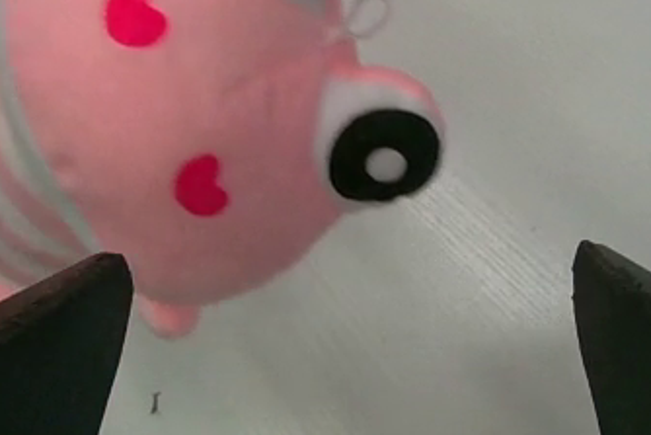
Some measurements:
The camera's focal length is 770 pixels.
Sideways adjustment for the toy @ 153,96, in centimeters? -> left: 4.6 cm
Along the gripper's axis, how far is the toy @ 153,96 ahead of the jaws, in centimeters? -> around 4.7 cm
